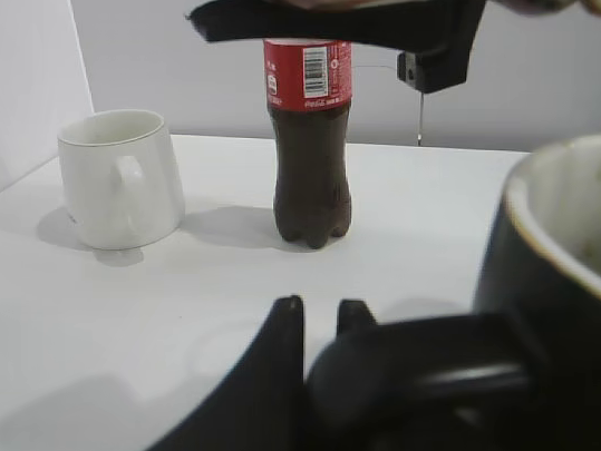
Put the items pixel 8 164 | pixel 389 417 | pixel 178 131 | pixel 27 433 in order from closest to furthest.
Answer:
pixel 389 417
pixel 27 433
pixel 8 164
pixel 178 131

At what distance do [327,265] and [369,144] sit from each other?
9.74 inches

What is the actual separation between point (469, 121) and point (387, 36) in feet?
1.56

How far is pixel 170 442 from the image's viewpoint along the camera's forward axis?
7.0cm

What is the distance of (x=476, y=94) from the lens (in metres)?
0.60

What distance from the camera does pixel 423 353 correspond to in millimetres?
71

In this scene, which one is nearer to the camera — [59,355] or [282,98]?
[59,355]

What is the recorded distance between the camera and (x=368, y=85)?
0.63m

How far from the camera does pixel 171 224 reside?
1.500 ft

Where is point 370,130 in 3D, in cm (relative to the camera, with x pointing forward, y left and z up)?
(65.3, -8.5, 11.4)

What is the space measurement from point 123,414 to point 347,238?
213mm

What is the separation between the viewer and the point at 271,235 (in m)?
0.45

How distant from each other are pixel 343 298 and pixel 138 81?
17.59 inches

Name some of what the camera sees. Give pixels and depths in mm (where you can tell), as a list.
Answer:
- black handle (418,370): 69 mm
- white mug (120,178): 402 mm
- cola bottle (312,143): 391 mm
- cup (585,311)

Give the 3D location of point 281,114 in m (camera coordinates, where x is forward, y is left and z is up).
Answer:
(0.383, 0.013, 0.079)

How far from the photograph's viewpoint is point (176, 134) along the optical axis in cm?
68.6

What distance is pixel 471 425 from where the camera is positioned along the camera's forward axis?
7.4 cm

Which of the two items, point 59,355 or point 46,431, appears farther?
point 59,355
